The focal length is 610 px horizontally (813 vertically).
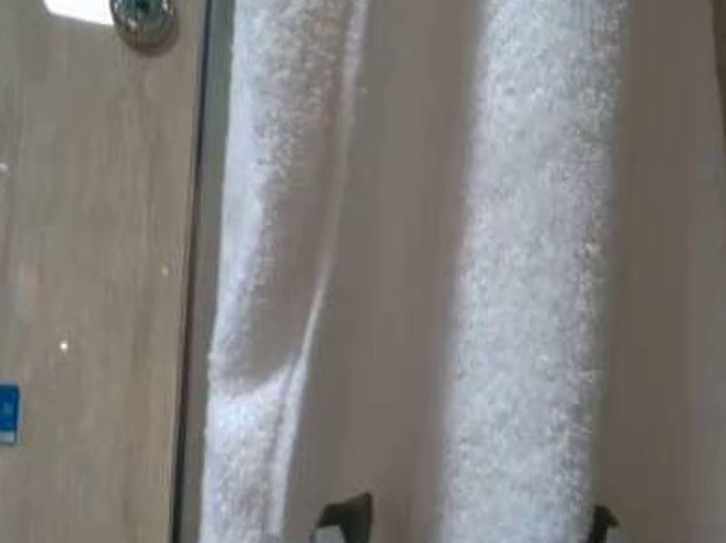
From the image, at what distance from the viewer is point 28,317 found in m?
0.89

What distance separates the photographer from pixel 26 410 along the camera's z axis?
87.6 cm

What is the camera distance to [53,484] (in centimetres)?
86.7

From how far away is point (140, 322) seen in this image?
912 millimetres

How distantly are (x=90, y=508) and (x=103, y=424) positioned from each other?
3.43 inches

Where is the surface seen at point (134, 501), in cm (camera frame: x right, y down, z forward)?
(-31.8, 24.5, 87.9)

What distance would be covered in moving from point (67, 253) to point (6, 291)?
0.09 m

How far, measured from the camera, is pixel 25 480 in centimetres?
86.3

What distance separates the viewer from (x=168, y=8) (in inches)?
37.97

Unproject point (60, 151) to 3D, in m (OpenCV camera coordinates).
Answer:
(-0.425, -0.125, 0.925)

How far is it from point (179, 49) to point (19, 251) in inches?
12.33

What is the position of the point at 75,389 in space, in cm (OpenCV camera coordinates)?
(-39.7, 12.6, 88.8)

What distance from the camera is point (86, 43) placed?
95.0 centimetres

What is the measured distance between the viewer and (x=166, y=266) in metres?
0.93

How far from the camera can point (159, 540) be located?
0.88 metres
